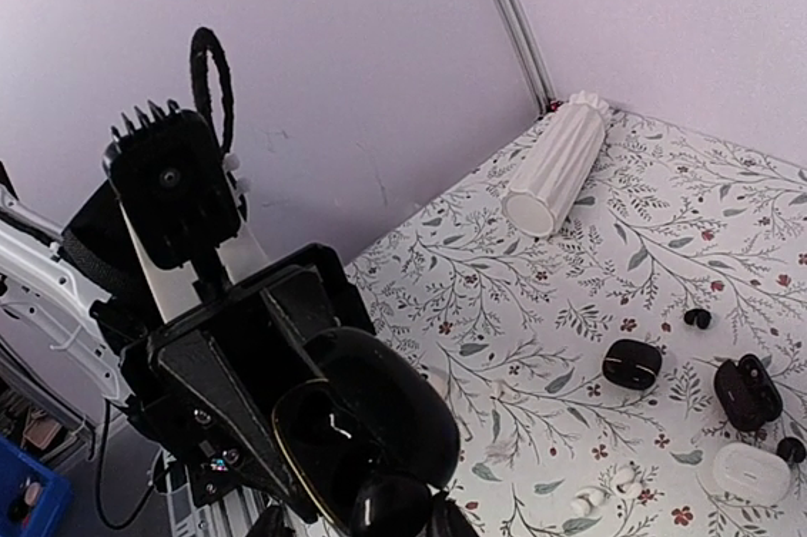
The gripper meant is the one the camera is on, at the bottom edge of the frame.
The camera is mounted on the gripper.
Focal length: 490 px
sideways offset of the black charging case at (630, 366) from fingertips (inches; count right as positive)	9.5
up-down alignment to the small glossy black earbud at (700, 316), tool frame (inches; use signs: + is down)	4.2
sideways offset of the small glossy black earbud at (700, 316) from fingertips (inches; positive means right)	12.8
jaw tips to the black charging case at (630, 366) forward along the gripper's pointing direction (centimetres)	23.7
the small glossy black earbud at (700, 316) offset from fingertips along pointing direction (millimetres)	257
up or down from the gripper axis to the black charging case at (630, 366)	down
